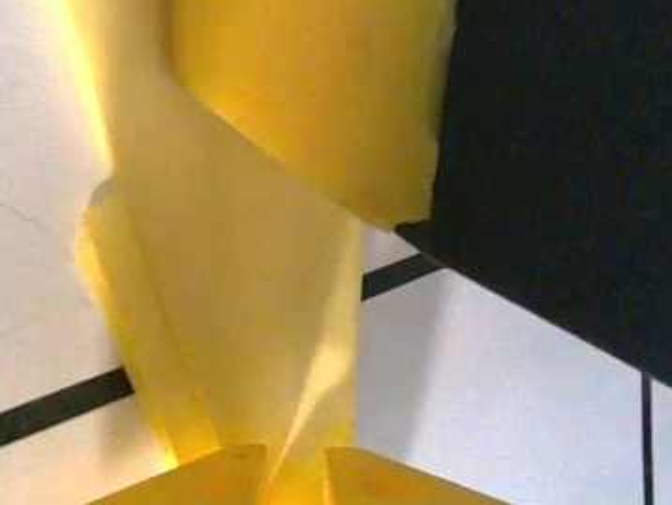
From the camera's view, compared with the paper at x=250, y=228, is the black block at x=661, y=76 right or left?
Right.

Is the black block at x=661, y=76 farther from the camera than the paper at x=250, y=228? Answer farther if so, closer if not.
Closer.

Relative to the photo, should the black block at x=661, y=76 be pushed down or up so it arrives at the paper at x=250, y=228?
Down.

